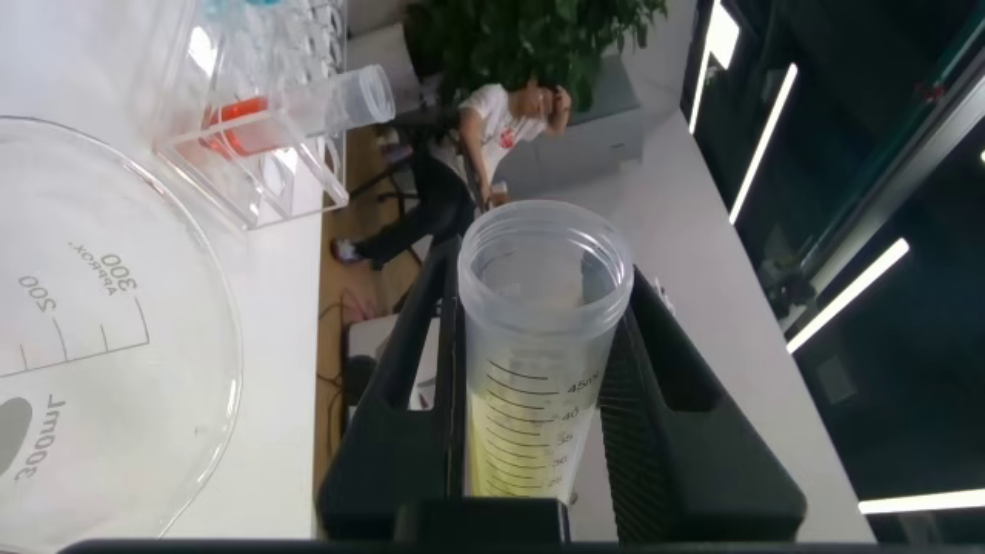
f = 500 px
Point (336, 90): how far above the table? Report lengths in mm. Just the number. 103
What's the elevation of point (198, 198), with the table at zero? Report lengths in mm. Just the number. 0
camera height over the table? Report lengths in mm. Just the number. 205
